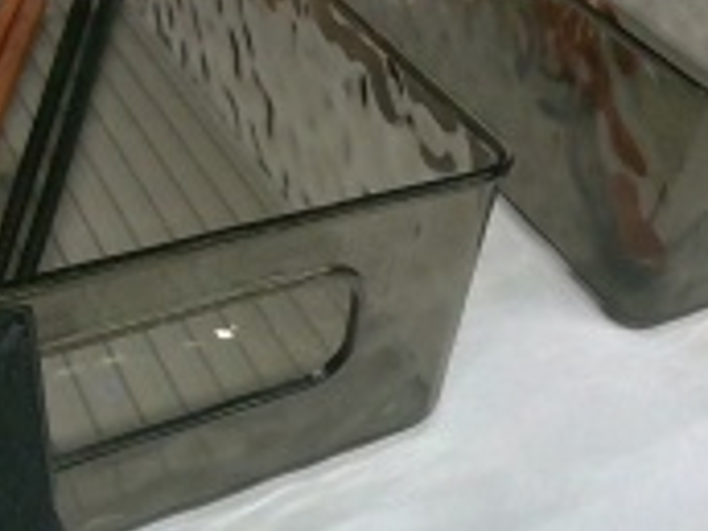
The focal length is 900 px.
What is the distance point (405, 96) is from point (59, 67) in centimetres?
16.1

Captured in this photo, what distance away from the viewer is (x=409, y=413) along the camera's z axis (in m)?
0.217

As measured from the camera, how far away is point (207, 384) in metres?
0.225

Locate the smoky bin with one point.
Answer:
(356, 203)

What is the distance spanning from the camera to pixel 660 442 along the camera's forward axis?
0.747 feet

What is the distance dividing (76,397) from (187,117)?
0.125 m

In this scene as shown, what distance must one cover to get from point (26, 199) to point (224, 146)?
66 millimetres

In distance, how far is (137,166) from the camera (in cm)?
28.9

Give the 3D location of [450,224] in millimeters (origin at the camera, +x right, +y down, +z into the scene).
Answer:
(19, -8, 178)

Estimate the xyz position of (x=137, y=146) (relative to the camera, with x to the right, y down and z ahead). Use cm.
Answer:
(-7.0, -3.8, 29.7)

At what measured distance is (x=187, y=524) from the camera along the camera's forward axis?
0.196 m

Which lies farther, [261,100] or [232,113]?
[232,113]

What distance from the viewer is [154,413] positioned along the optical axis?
0.216 metres

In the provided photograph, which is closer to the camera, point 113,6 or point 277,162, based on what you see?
point 277,162

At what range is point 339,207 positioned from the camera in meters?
0.160

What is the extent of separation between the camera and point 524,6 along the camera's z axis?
0.265 meters

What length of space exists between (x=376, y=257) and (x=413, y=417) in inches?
2.47

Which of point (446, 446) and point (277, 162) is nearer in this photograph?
point (446, 446)
